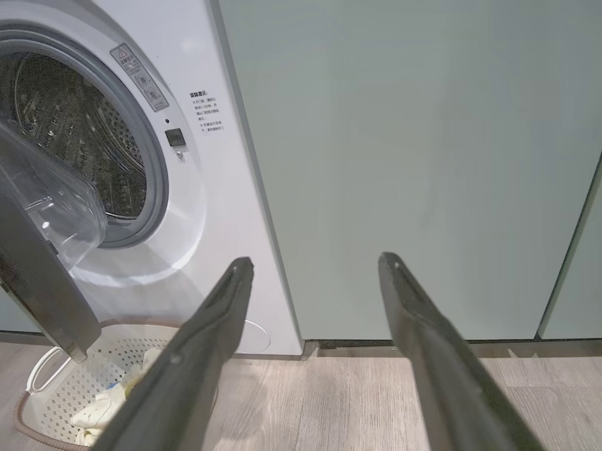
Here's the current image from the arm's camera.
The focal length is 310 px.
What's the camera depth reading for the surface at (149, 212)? 49.9 cm.
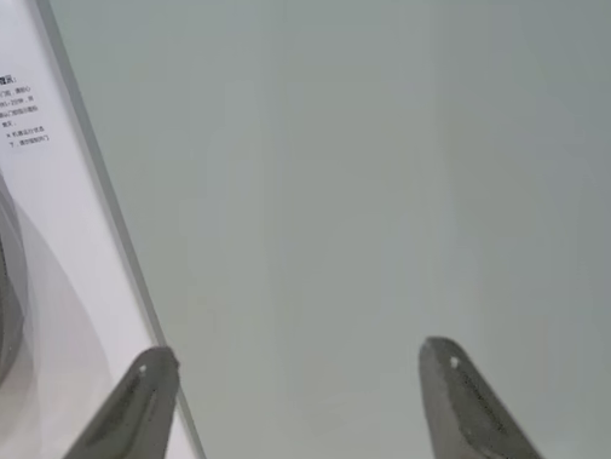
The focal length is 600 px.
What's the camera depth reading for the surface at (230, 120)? 41.4 cm.
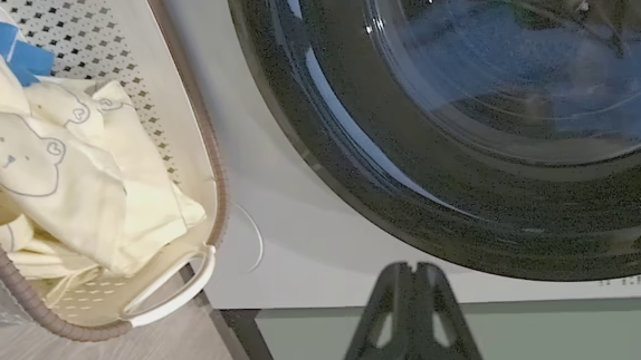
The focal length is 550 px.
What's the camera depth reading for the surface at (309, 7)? 44.0 cm.
